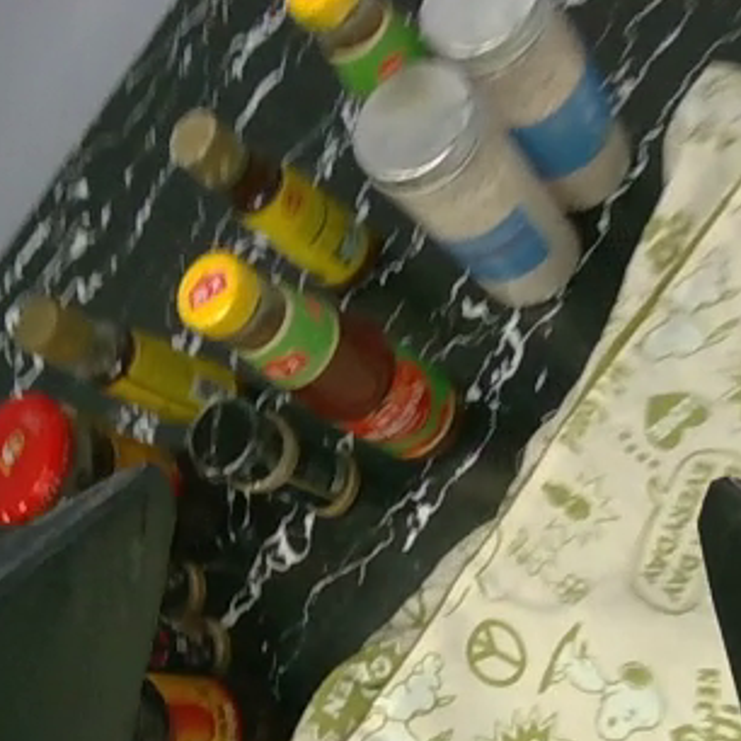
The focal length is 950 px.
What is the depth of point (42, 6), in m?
0.744
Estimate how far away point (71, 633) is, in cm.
10.9
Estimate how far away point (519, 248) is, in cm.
46.6
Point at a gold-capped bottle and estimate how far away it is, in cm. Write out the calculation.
Location: (277, 202)
Edge pixels: (248, 227), (295, 168)
Size in pixels = sqrt((295 - 248)**2 + (227 - 168)**2) = 75 px
Actual size ~ 4.0 cm
Depth = focal length * actual size / size in pixels = 950 * 4.0 / 75 = 50.7 cm
